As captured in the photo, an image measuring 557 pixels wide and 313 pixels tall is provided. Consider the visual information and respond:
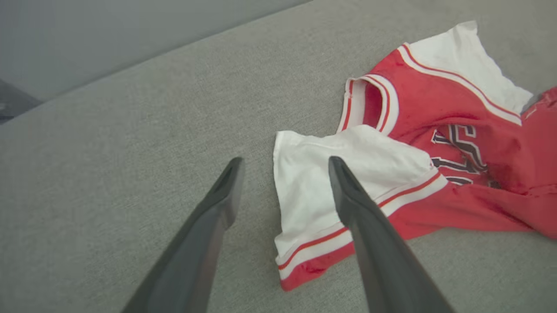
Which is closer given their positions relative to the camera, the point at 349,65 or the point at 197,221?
the point at 197,221

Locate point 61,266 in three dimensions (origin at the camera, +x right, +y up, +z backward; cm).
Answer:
(-17.9, -9.6, -16.3)

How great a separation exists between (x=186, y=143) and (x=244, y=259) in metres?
0.116

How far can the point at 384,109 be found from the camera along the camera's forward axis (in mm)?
187

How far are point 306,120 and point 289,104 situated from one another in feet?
0.081

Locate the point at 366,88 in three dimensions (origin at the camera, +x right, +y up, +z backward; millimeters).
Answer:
(91, 64, -221)

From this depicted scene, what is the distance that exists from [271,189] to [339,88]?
0.131 meters

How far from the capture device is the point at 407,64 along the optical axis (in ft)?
0.775

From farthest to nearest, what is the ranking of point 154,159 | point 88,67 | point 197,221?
point 88,67 → point 154,159 → point 197,221

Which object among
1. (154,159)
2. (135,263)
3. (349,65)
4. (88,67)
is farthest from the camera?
(88,67)

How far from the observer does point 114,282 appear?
0.162 meters

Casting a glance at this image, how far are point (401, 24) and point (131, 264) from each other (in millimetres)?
398

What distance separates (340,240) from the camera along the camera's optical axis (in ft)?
0.570

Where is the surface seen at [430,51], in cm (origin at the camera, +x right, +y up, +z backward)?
(18.0, 11.7, -24.7)

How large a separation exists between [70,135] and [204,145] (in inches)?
5.31

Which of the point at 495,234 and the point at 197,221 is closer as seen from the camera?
the point at 197,221

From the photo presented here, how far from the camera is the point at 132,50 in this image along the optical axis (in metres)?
0.426

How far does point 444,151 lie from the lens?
20.6 cm

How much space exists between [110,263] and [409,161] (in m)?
0.253

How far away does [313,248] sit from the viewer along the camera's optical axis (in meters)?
0.173

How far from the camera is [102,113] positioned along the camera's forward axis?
0.210m

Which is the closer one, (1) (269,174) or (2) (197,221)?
(2) (197,221)

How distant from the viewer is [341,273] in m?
0.176
